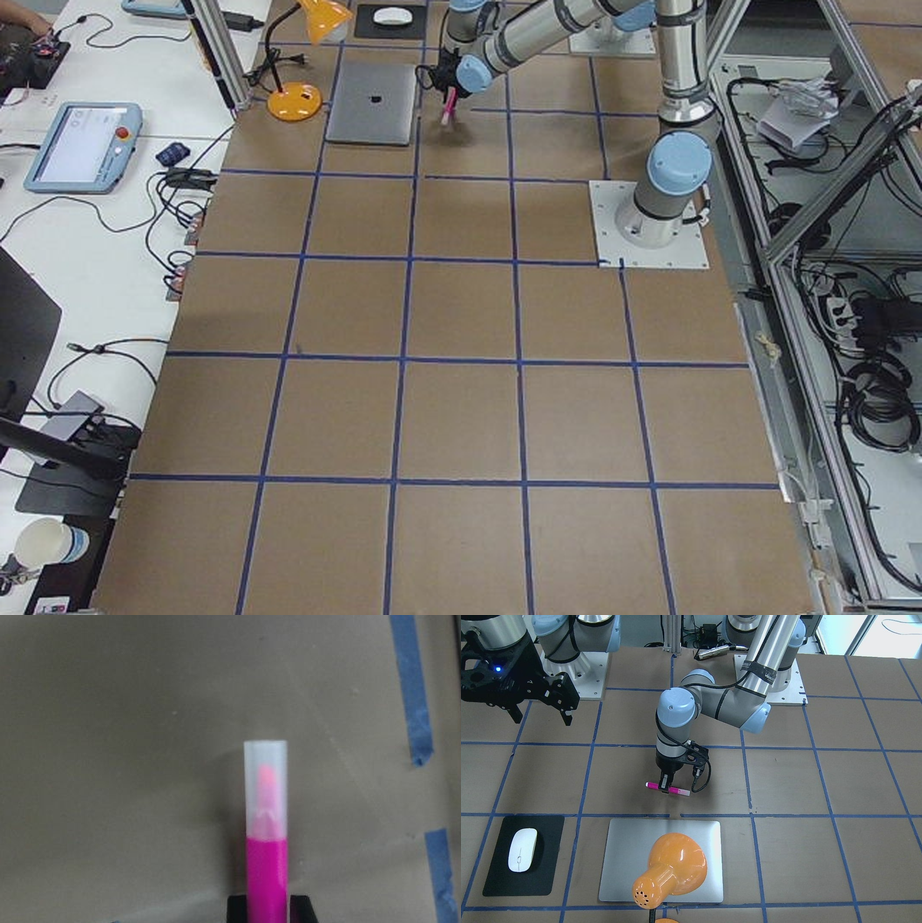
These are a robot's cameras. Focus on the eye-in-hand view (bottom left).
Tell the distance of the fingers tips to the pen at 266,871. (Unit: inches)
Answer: Approximately 1.0 inches.
